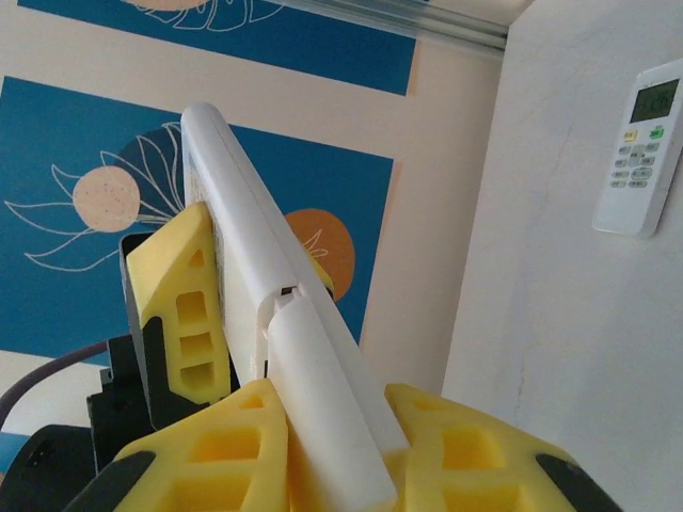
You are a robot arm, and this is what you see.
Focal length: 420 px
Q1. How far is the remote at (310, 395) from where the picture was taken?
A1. About 6.9 cm.

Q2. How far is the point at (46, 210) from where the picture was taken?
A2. About 63.5 cm.

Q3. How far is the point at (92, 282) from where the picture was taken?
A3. About 64.2 cm.

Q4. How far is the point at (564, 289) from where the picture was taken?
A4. About 40.3 cm.

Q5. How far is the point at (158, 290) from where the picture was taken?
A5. About 12.3 cm.

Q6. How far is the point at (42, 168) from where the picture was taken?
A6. About 63.4 cm.

